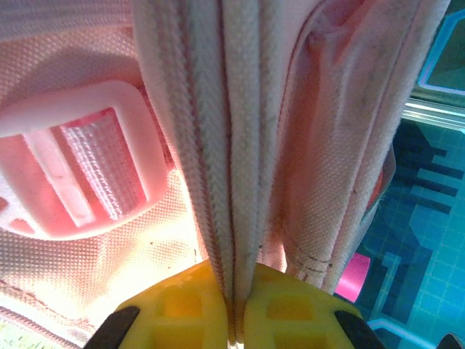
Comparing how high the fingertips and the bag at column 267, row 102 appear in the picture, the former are lower.
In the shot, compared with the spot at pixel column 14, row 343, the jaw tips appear higher.
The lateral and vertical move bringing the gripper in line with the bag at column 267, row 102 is 0.6 cm to the right and 5.9 cm up.
